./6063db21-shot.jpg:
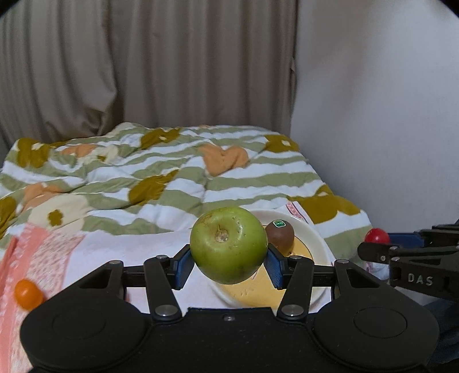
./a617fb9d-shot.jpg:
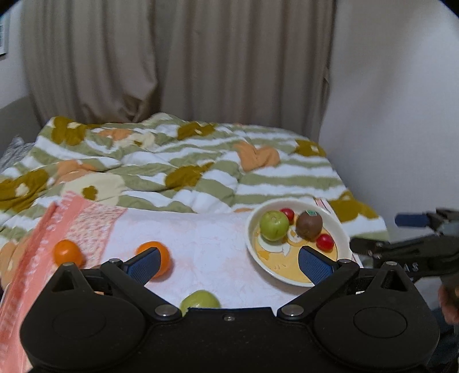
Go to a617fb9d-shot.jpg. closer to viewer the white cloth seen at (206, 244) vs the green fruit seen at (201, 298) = The green fruit.
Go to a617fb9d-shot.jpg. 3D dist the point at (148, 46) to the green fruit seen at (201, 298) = 1297 millimeters.
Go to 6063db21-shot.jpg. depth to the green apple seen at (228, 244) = 120 millimeters.
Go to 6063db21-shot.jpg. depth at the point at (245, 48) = 1079 millimeters.
